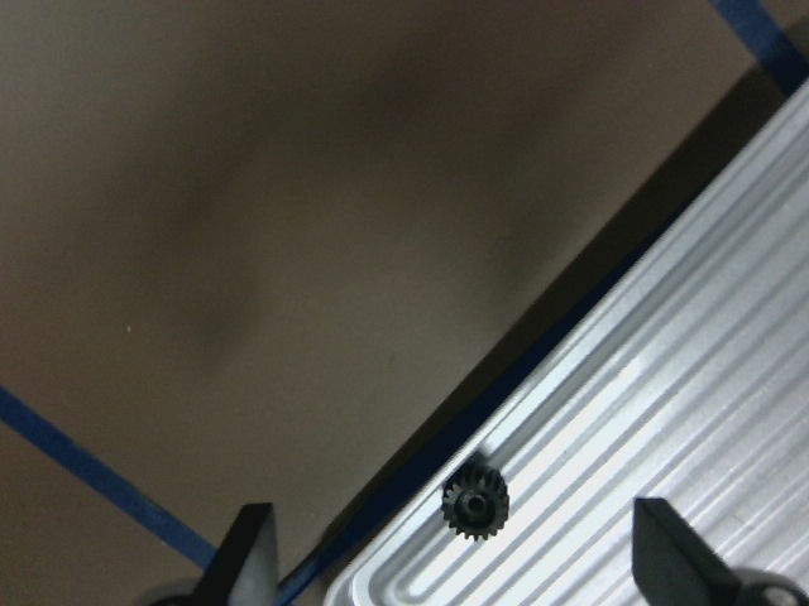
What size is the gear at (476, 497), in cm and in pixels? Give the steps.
Physical span ≈ 2.3 cm
Edge pixels: (464, 534), (487, 466)
Span in pixels = sqrt((487 - 464)^2 + (534 - 466)^2) = 72 px
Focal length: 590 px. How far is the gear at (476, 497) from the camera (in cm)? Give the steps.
Depth = focal length * physical span / span in pixels = 590 * 2.3 / 72 = 18.8 cm
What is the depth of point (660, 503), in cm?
13.9
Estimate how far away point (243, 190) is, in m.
0.18
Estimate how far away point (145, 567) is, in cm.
20.9
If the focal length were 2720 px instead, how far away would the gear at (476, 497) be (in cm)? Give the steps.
Depth = focal length * physical span / span in pixels = 2720 * 2.3 / 72 = 86.9 cm
